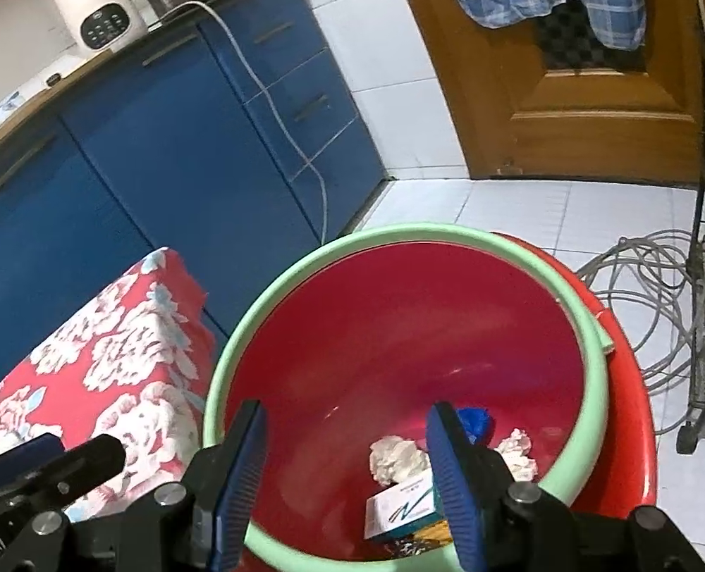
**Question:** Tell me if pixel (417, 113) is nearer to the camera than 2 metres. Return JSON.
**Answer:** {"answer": true}

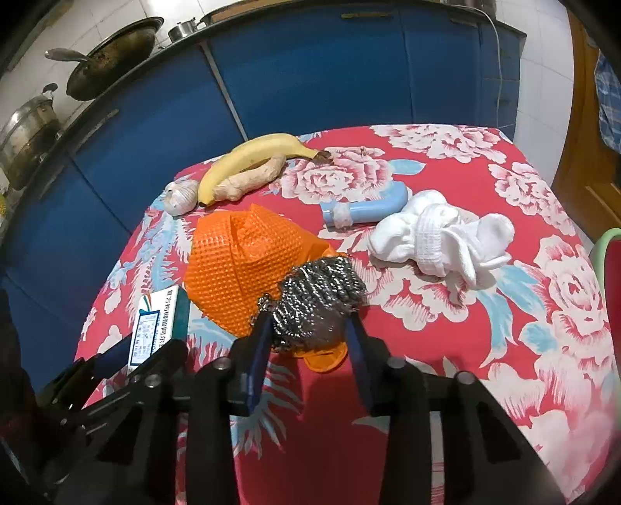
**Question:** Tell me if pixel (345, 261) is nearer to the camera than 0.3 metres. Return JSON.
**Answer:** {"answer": true}

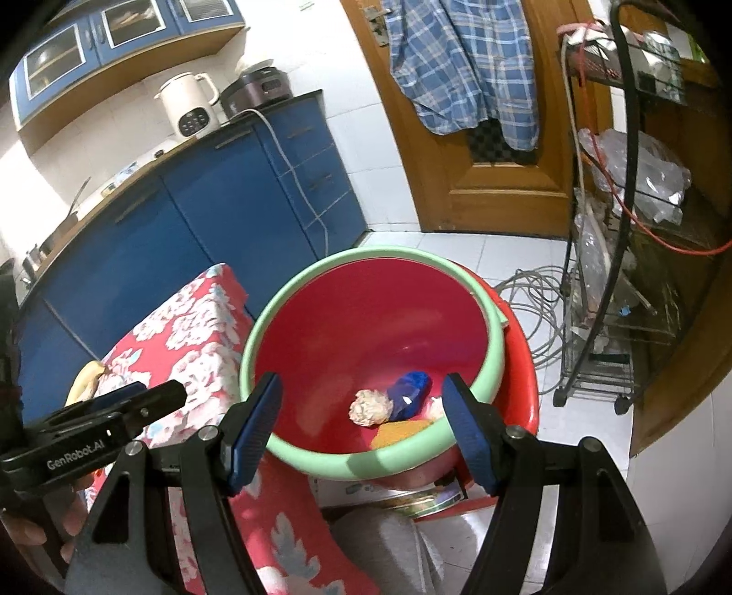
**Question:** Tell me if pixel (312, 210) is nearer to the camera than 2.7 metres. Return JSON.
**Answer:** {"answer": true}

